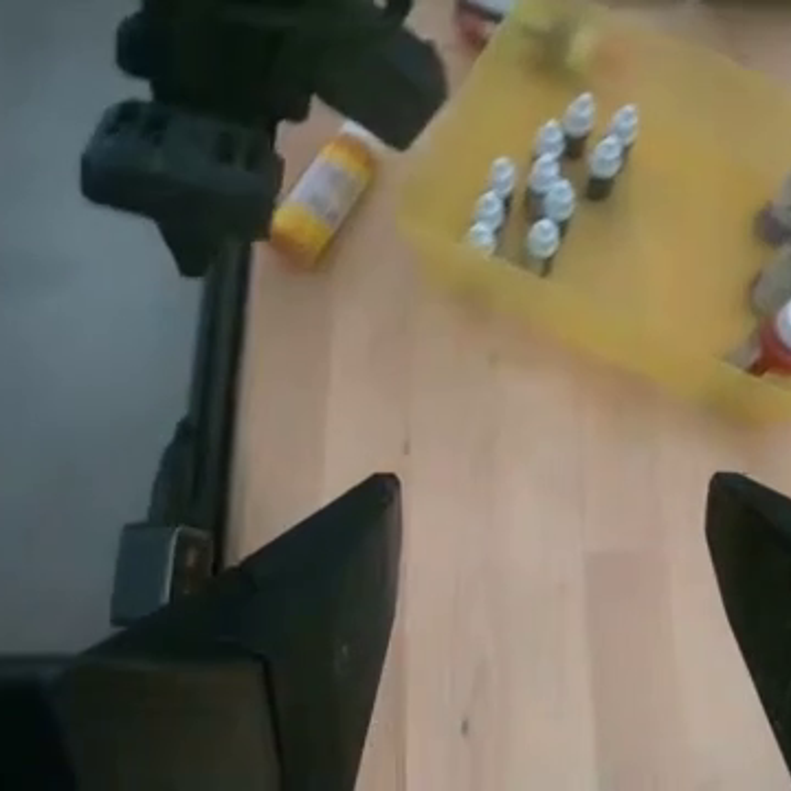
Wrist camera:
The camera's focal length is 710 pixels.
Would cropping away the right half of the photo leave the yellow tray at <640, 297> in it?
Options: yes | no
no
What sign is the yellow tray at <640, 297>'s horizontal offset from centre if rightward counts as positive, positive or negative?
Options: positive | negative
positive
